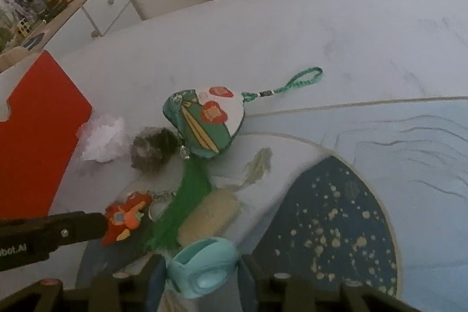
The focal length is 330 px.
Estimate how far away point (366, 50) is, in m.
0.281
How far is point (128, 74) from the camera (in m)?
0.430
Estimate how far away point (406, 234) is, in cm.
17.6
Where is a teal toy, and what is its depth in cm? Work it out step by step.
Pixel: (206, 263)
Edge pixels: (189, 245), (219, 286)
Apparent span = sqrt((219 - 189)^2 + (286 - 245)^2) = 51 px
Real span ≈ 2.1 cm
Depth = focal length * real span / apparent span = 330 * 2.1 / 51 = 13.6 cm
